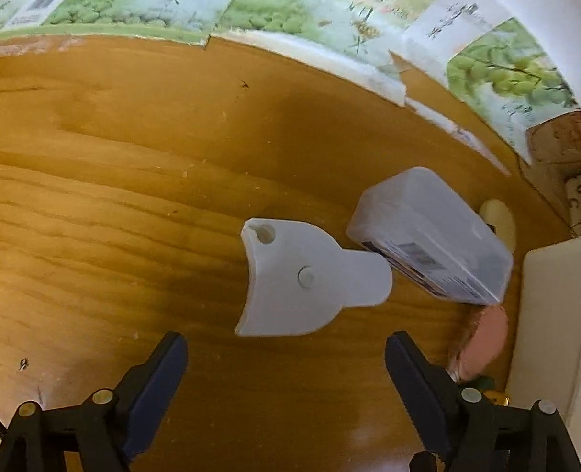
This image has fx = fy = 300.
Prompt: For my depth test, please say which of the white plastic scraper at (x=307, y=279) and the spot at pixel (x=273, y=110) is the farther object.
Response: the spot at pixel (x=273, y=110)

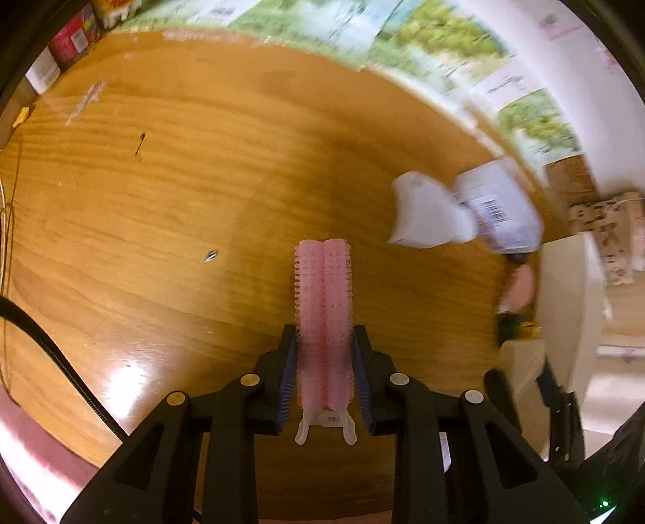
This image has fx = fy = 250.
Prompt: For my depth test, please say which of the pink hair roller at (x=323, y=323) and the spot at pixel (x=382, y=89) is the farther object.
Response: the spot at pixel (x=382, y=89)

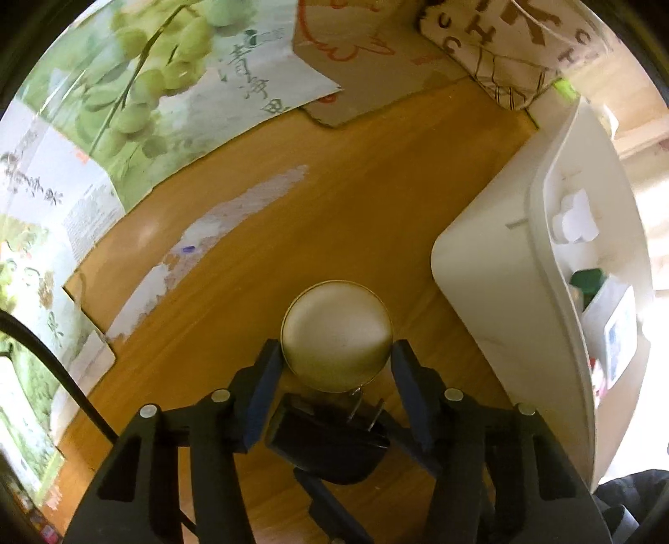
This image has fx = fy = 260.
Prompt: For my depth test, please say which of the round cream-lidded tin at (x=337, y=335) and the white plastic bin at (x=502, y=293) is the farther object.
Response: the round cream-lidded tin

